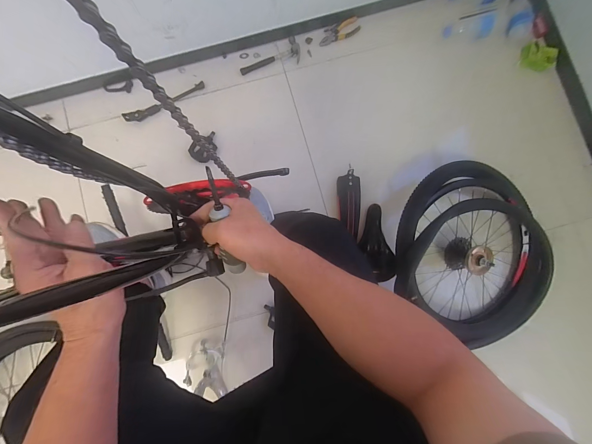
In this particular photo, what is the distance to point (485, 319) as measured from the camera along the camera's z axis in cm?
78.9

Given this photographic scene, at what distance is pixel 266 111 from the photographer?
0.923m

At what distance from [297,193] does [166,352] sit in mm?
654

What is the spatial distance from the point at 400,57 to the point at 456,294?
82.3 cm

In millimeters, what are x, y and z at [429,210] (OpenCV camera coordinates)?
(368, -32, 737)

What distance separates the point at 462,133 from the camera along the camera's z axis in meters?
1.136

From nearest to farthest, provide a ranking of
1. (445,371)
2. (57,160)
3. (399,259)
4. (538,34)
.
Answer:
(57,160), (445,371), (399,259), (538,34)

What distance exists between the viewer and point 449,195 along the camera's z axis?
746mm

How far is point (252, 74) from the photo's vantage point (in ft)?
3.087

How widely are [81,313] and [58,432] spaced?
100 millimetres

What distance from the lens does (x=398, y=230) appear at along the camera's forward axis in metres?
0.726

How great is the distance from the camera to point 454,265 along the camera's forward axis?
801 millimetres

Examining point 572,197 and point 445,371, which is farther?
point 572,197

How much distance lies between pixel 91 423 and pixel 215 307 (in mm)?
642

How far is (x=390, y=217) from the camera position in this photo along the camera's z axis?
32.27 inches

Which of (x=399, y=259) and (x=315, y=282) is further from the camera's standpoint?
(x=399, y=259)

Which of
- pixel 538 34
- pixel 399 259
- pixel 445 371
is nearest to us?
pixel 445 371

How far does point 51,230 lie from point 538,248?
1059 mm

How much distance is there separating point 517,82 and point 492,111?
0.114 metres

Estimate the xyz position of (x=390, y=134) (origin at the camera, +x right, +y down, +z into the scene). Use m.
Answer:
(0.305, -0.285, 0.867)

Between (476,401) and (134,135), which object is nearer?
(476,401)

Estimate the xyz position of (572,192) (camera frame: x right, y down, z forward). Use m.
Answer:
(0.776, -0.083, 0.750)

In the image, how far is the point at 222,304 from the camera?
2.887 ft
